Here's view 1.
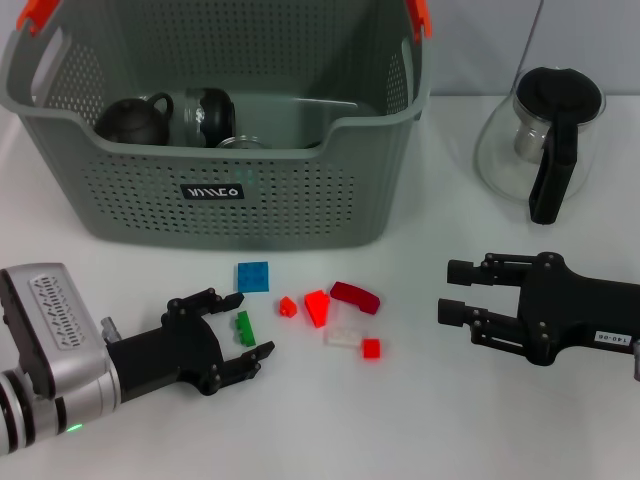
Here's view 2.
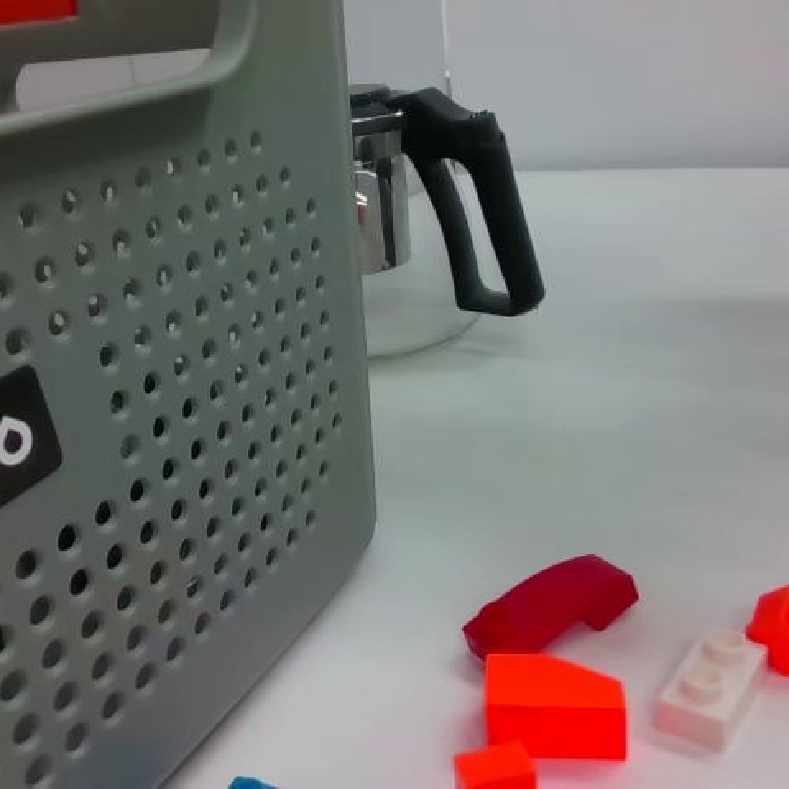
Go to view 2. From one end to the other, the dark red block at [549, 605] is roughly 2.0 inches.
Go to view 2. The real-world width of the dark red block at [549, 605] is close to 0.7 inches.
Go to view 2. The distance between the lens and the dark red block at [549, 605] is 10.7 inches.
